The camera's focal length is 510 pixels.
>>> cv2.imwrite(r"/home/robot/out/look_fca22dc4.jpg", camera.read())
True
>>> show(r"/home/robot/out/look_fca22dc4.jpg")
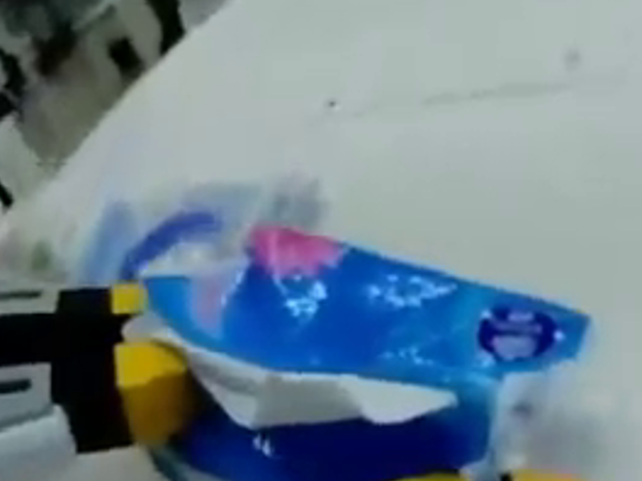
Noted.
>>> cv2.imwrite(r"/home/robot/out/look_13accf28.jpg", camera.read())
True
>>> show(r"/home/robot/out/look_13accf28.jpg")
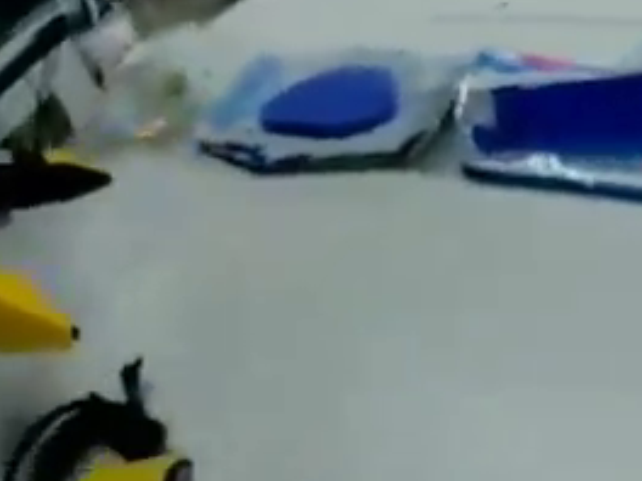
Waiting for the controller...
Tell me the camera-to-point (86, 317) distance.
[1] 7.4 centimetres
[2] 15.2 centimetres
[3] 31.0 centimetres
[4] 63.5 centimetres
[3]

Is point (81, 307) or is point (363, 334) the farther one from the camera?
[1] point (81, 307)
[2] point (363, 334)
[1]

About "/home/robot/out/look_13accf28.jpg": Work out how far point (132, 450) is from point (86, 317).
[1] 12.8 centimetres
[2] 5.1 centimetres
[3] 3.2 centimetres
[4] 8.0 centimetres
[1]

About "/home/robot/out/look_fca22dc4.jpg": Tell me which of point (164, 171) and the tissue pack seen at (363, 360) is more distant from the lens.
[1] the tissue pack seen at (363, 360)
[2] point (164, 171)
[2]

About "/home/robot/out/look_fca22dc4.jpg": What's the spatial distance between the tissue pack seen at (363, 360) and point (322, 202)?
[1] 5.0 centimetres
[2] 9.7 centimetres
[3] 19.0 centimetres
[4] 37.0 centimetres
[3]

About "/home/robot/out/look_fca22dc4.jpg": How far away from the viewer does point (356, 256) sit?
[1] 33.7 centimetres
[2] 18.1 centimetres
[2]

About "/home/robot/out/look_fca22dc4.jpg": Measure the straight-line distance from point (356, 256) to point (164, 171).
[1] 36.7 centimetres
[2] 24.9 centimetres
[1]

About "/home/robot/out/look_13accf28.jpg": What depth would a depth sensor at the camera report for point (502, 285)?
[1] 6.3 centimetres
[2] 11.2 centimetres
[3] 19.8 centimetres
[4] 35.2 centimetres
[3]

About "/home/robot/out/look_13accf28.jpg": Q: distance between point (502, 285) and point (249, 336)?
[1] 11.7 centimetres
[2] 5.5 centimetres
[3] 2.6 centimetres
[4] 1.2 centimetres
[1]

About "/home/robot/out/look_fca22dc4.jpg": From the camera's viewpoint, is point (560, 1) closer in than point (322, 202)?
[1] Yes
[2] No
[2]

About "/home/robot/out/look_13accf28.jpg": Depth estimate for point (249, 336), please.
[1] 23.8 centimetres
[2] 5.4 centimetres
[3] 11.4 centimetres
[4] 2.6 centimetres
[1]

